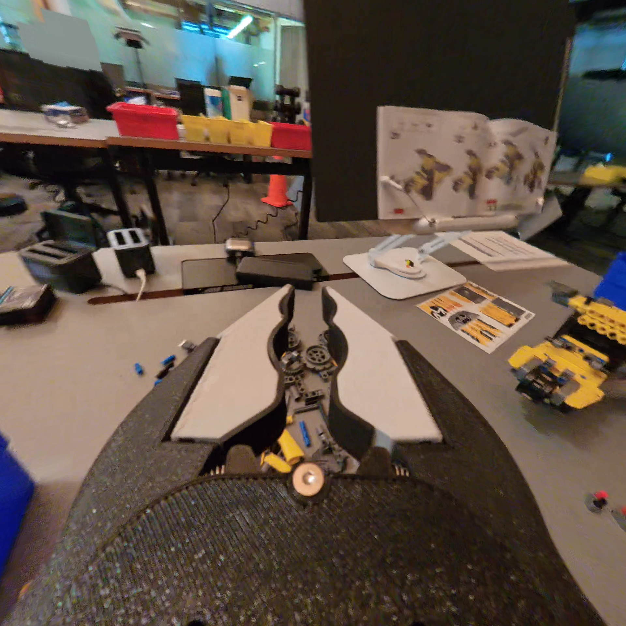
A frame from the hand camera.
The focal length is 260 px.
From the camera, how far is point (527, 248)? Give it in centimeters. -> 75.2
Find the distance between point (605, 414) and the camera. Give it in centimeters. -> 31.5
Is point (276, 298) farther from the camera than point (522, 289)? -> no
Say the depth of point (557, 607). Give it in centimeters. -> 3.9
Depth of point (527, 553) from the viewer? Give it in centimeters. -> 4.5
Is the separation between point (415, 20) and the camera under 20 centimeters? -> no
